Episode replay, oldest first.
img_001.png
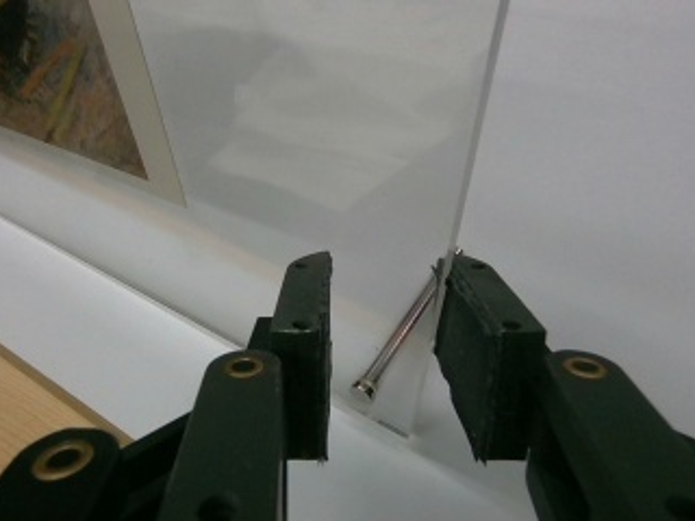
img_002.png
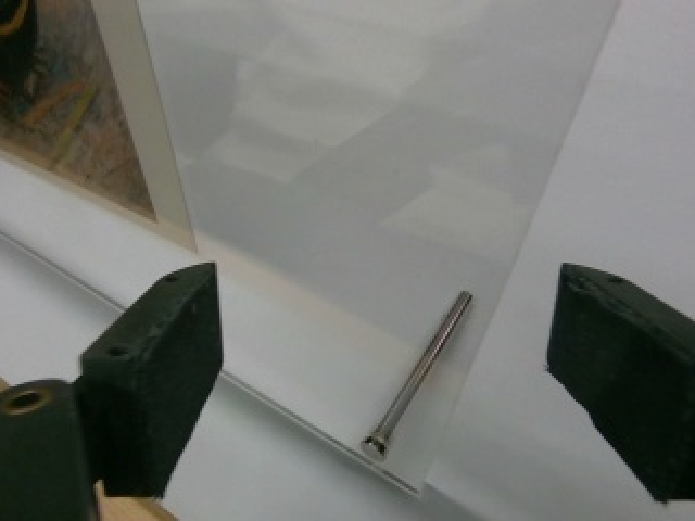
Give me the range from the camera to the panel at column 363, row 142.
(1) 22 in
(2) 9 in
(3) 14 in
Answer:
2
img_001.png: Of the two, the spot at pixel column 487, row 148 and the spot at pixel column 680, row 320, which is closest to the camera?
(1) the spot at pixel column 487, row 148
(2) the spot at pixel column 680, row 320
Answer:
2
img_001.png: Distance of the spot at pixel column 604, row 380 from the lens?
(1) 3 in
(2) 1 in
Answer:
1
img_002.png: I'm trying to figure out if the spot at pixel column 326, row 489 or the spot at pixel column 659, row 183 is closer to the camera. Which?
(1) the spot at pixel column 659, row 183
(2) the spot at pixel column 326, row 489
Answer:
2
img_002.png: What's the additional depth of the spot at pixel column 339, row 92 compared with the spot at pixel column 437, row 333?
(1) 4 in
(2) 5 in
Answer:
1
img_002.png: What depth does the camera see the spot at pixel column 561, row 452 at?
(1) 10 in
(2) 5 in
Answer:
2
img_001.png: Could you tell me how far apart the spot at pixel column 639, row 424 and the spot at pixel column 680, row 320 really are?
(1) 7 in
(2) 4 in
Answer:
2
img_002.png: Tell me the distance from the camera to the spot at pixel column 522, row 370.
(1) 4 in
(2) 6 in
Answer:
2
